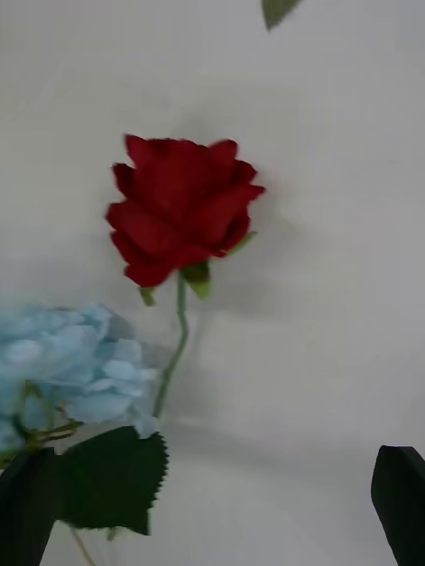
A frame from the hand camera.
(1) Between the surface at (190, 197) and the surface at (189, 466), what's closest to the camera?
Solution: The surface at (190, 197)
(2) The surface at (240, 176) — depth?
Solution: 7.2 in
(3) Which is nearer to us in this shot, the surface at (194, 412) or the surface at (273, 173)?
Solution: The surface at (273, 173)
(4) Is the separation between the surface at (97, 129) and the camera under 13 in?
Solution: Yes
